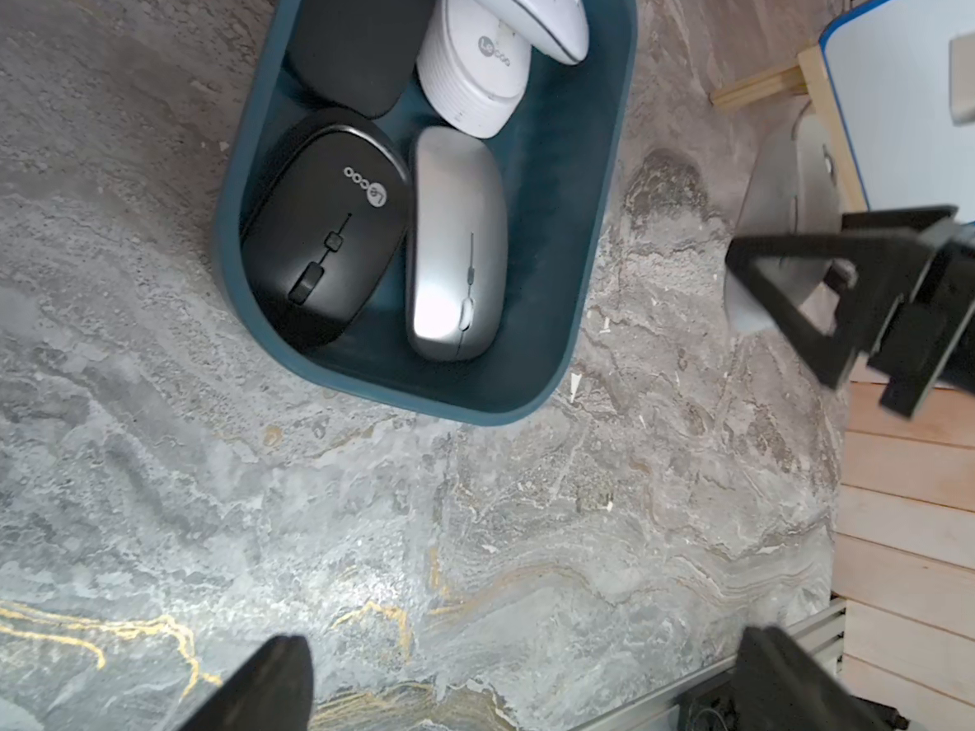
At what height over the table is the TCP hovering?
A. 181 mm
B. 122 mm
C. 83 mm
A
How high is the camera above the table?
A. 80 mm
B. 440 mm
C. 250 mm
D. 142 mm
C
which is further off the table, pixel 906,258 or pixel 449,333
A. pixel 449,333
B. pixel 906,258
B
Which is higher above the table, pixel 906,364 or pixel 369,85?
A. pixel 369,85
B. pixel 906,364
B
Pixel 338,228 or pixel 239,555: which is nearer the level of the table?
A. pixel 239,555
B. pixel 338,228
A
